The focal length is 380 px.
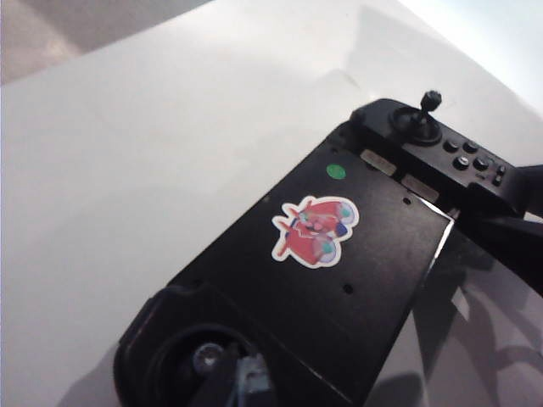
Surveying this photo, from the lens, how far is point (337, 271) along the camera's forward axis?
0.162 metres

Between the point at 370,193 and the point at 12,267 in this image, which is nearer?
the point at 12,267

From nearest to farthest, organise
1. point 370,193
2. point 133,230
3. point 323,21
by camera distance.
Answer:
point 133,230
point 370,193
point 323,21

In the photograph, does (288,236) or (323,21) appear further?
(323,21)

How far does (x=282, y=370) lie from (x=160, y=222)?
88 millimetres

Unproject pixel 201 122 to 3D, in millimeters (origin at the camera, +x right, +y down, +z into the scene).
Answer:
(-44, -46, 218)

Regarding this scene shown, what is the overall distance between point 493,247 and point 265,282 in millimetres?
128

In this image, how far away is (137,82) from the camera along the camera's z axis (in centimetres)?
21.6

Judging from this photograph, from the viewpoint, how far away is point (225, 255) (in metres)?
0.150

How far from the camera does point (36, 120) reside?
0.600ft

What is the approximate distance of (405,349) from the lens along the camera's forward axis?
0.620 ft

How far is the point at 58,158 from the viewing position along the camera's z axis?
0.177m

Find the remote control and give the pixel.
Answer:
(339,281)

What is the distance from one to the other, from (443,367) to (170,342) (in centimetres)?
14.1

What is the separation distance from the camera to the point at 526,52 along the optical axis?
440 millimetres

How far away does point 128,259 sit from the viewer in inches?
6.47

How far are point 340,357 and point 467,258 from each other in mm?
135

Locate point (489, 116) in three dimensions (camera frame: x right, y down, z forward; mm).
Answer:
(182, -76, 334)
